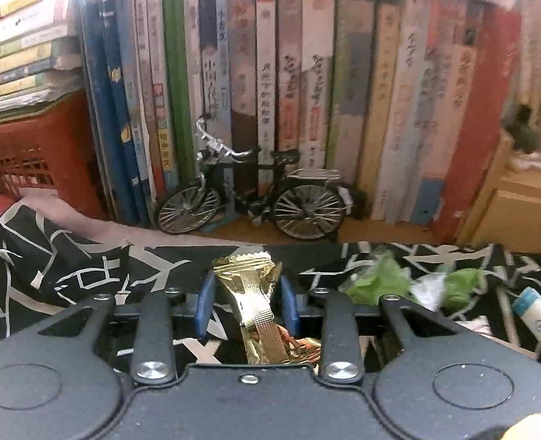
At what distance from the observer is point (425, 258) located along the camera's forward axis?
27.6cm

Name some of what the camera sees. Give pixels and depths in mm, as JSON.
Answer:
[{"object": "crinkled gold foil wrapper", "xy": [257, 298], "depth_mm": 147}]

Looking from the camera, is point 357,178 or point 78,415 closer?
point 78,415

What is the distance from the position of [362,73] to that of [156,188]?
0.205m

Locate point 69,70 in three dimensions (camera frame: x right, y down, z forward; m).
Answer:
(-0.160, -0.117, 0.202)

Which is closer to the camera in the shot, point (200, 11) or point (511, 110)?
point (200, 11)

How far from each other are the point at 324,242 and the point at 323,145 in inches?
3.46

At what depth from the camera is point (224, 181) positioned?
0.280 metres

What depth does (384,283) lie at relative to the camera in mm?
205

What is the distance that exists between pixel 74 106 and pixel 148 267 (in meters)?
0.151

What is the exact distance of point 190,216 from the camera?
11.32 inches

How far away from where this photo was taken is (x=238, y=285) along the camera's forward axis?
0.151m

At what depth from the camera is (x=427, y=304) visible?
8.08 inches

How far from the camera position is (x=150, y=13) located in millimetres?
186

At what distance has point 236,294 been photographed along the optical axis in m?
0.148

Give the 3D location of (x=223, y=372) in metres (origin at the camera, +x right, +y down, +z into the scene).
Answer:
(-0.009, 0.033, 0.063)

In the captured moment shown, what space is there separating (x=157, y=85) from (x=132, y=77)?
0.022 meters

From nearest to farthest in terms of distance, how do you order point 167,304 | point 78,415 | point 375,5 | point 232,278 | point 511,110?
1. point 78,415
2. point 167,304
3. point 232,278
4. point 375,5
5. point 511,110
